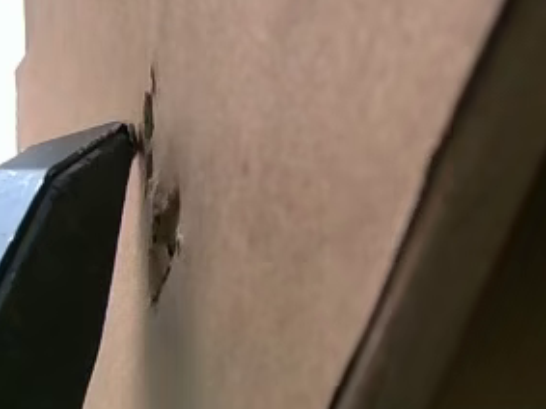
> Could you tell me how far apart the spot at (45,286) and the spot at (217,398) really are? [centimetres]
approx. 1.9 centimetres
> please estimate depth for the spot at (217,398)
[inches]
approx. 3.0 inches
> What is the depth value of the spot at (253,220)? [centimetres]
approx. 6.6 centimetres
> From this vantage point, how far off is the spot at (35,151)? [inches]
approx. 3.5 inches
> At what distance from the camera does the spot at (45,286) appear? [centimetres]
approx. 7.3 centimetres
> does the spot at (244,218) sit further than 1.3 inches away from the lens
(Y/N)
Y
